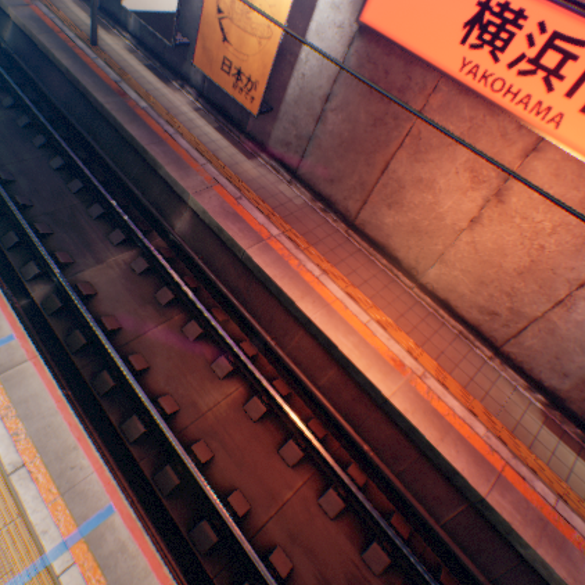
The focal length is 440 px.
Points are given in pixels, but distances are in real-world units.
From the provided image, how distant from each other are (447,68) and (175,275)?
665cm

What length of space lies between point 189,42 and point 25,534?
38.9 feet

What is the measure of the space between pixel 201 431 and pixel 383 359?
368cm

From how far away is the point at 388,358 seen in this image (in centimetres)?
914

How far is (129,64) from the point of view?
1253cm

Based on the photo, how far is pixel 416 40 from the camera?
7819 mm

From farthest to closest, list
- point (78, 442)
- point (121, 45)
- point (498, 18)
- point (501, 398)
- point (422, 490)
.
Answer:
1. point (121, 45)
2. point (501, 398)
3. point (422, 490)
4. point (498, 18)
5. point (78, 442)

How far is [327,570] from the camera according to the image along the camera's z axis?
307 inches

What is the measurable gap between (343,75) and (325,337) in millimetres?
5525

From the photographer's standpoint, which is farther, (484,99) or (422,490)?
(422,490)

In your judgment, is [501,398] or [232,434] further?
[501,398]

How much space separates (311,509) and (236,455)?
153 cm

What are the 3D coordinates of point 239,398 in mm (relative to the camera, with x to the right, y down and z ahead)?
(-1094, 2011, 8890)

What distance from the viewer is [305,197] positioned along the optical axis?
444 inches

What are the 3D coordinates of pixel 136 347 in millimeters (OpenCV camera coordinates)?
(-3138, 1065, 8718)

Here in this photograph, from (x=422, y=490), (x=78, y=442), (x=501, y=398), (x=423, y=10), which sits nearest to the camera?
(x=78, y=442)

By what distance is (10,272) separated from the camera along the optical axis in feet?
29.0

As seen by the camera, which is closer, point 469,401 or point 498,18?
point 498,18

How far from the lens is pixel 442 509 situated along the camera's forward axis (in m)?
8.68

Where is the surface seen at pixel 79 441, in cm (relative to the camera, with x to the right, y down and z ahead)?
(-306, 210, 631)

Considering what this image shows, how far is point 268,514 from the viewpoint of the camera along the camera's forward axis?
7.91m

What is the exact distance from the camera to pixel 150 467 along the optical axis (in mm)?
7618

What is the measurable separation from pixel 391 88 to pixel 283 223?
3.71 metres
